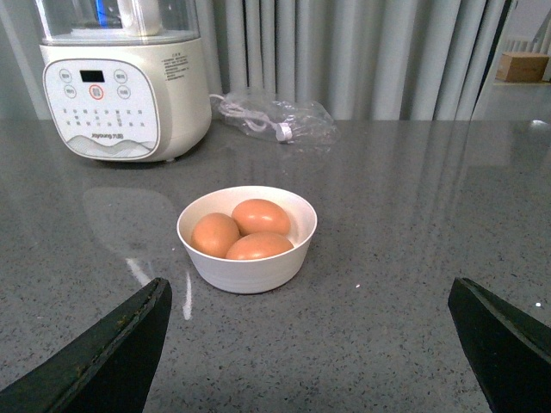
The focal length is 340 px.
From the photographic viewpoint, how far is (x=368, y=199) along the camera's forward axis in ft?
1.370

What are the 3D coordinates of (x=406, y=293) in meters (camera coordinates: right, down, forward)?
(0.107, 0.068, 0.279)

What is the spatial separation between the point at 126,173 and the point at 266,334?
35.0cm

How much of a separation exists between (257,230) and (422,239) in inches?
6.60

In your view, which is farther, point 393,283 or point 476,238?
point 476,238

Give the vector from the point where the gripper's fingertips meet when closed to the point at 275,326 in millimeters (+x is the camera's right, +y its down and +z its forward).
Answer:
(-9, 62, 151)

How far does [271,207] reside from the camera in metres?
0.318

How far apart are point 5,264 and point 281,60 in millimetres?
566

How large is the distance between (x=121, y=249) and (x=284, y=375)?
0.205 m

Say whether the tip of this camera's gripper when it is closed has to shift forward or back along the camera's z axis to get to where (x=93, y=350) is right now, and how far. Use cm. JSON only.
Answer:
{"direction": "back", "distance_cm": 3.1}

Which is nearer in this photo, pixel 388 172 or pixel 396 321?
pixel 396 321

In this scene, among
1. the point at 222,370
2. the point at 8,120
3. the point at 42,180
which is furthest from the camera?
the point at 8,120

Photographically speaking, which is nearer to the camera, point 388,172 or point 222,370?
point 222,370

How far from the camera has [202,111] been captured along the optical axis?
1.778ft

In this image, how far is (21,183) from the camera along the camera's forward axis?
46.4 cm

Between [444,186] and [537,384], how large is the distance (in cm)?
41.8

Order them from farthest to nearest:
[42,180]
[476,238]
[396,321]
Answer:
[42,180]
[476,238]
[396,321]

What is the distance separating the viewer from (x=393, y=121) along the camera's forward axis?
2.332 ft

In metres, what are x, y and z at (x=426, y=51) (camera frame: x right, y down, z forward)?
(0.297, -0.316, 0.672)

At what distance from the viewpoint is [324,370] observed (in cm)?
22.0

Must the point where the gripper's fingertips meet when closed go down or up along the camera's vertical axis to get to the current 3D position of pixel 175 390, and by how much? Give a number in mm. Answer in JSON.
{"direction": "down", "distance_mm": 88}

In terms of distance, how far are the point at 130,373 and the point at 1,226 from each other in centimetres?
39.5

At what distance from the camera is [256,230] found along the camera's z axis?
308 millimetres

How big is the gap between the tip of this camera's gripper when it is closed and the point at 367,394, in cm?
14.5

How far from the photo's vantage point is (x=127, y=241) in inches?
13.60

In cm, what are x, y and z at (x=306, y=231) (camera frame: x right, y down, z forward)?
(2.6, 1.9, 30.4)

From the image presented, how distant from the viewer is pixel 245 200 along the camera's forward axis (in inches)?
12.96
